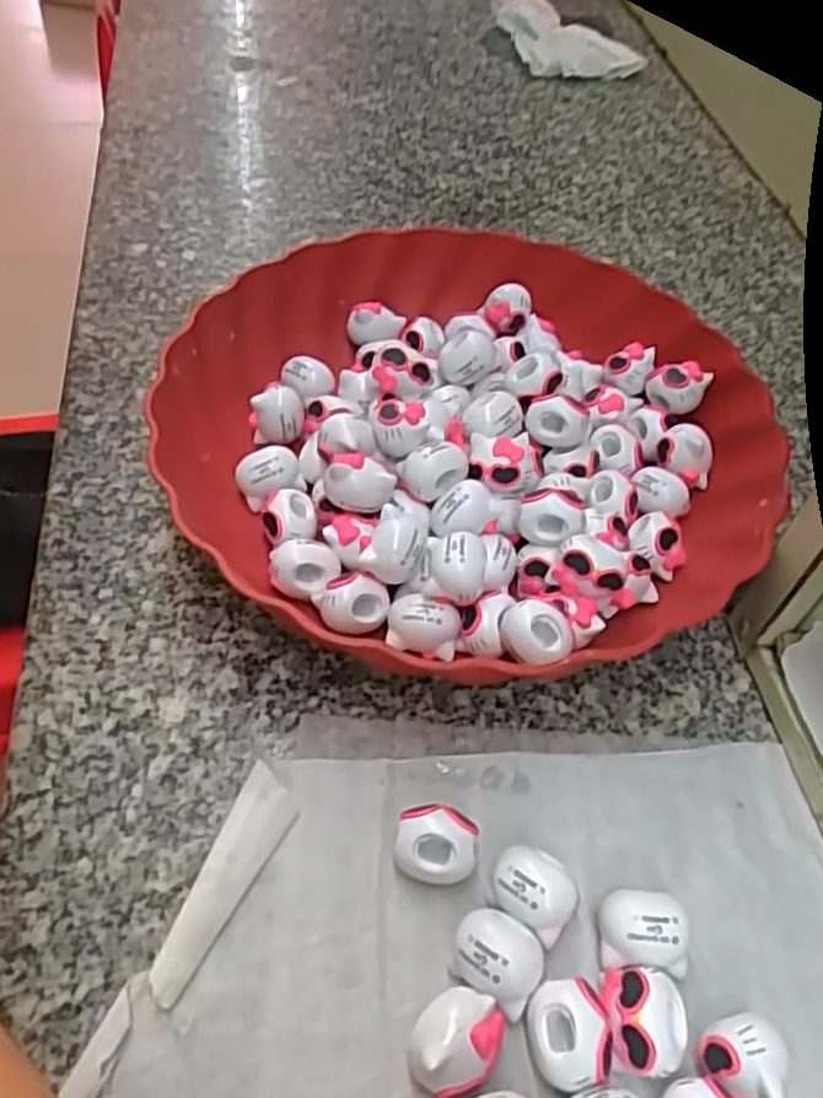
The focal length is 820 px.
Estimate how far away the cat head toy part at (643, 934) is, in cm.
23.8
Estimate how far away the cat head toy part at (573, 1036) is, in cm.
22.0
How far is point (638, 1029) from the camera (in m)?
0.212
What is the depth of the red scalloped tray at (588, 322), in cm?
34.5
